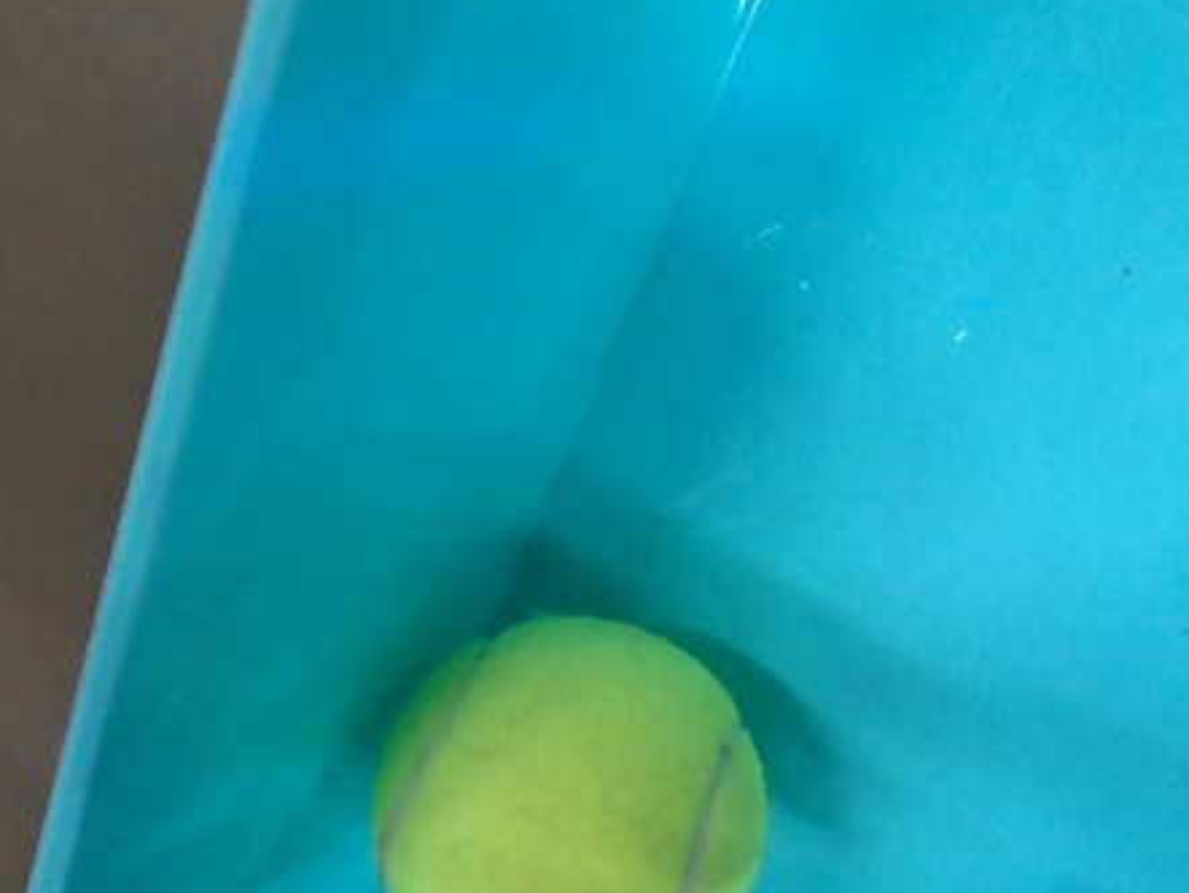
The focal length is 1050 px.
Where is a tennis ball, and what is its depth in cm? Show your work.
Position in the image: (568, 781)
Endpoints: (385, 891), (750, 739)
Apparent size = sqrt((750 - 385)**2 + (891 - 739)**2) = 395 px
Physical size ~ 6.4 cm
Distance from the camera = focal length * physical size / apparent size = 1050 * 6.4 / 395 = 17.0 cm
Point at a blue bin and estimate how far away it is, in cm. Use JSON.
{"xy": [1023, 342], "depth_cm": 16.9}
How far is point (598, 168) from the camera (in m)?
0.14
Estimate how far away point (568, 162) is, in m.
0.14
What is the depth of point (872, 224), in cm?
16.9
